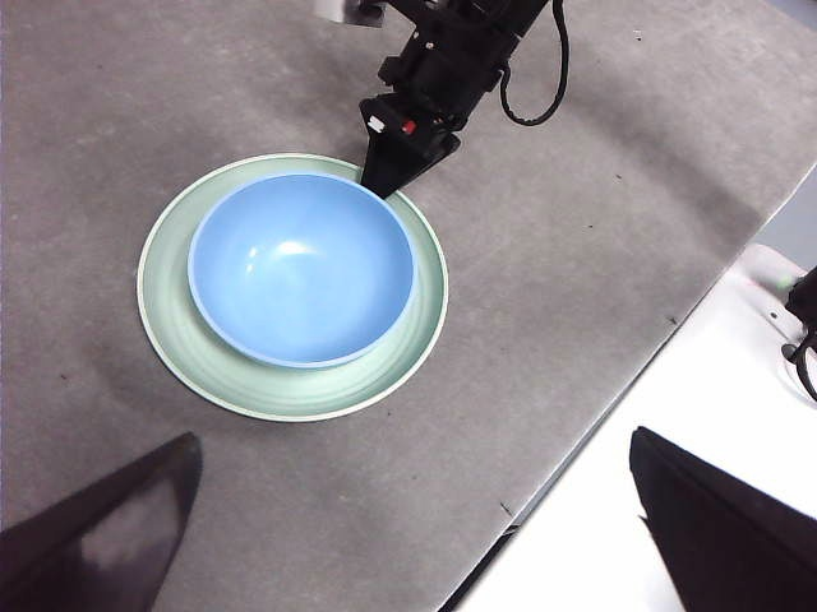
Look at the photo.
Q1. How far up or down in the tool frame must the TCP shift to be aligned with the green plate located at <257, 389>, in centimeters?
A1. Down by 10.3 cm.

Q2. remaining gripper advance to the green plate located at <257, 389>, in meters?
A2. Approx. 0.214 m.

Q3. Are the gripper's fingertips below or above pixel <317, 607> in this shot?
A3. Above.

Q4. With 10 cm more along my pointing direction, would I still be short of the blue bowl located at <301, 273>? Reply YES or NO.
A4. YES.

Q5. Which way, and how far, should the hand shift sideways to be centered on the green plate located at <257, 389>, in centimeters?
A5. Left by 10.1 cm.

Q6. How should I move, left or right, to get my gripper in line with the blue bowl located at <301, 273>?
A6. Left.

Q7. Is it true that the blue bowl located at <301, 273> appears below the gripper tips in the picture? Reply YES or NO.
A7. NO.

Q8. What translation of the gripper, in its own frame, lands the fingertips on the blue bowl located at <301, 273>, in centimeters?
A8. Left by 8.5 cm, down by 5.3 cm, forward by 29.7 cm.

